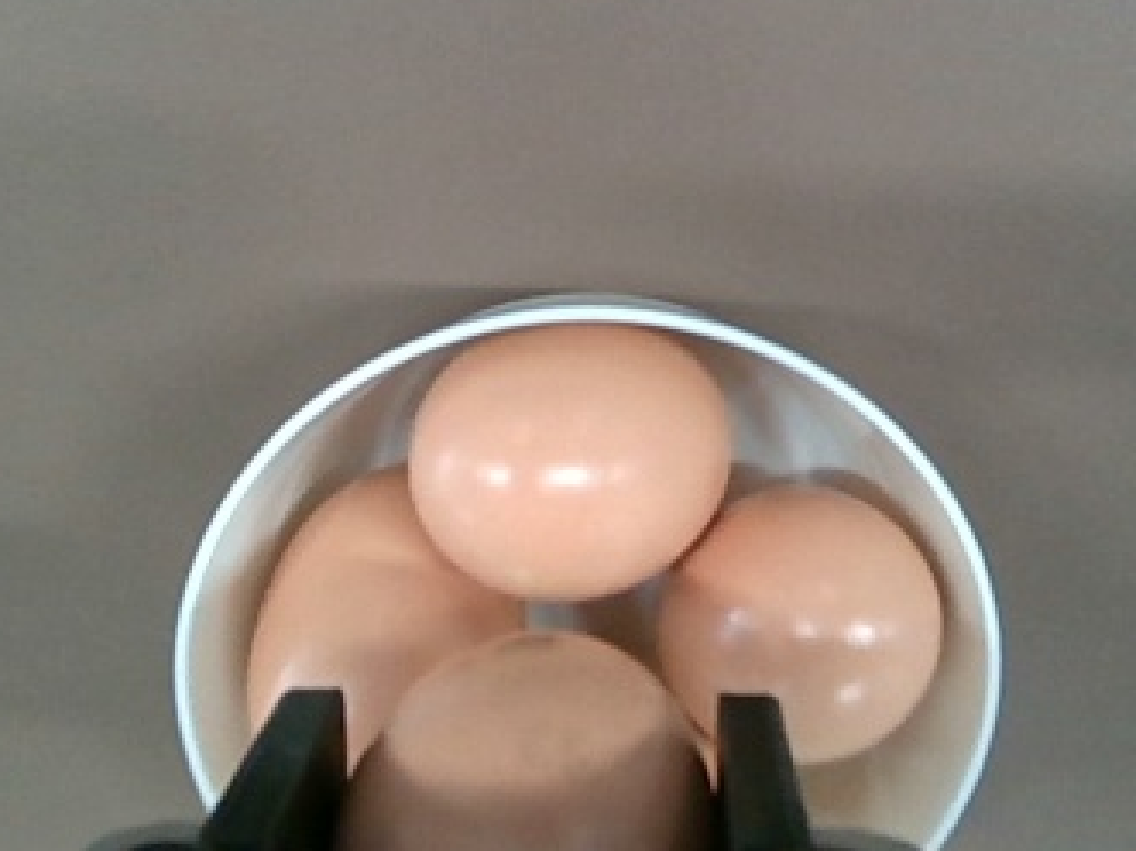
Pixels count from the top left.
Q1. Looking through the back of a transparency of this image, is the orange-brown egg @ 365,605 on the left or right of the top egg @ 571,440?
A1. right

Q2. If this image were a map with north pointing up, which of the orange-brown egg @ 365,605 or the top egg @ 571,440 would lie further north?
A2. the top egg

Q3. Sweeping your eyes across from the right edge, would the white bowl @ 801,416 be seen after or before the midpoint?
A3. before

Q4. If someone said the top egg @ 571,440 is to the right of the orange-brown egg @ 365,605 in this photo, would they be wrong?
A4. no

